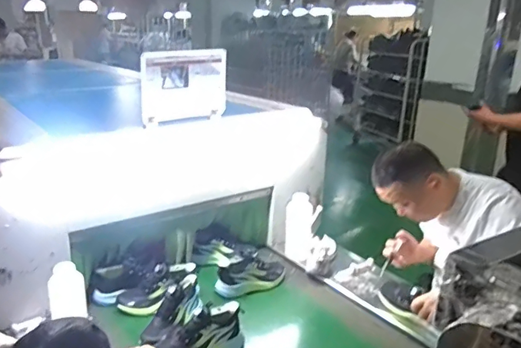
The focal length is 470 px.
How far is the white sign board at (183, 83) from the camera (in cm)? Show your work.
Opposite edges: (140, 87), (225, 87)
Real size: about 27.4 cm
Size in the image = 225 - 140 = 85 px
Distance from the camera = focal length * real size / size in the image = 470 * 27.4 / 85 = 151.5 cm
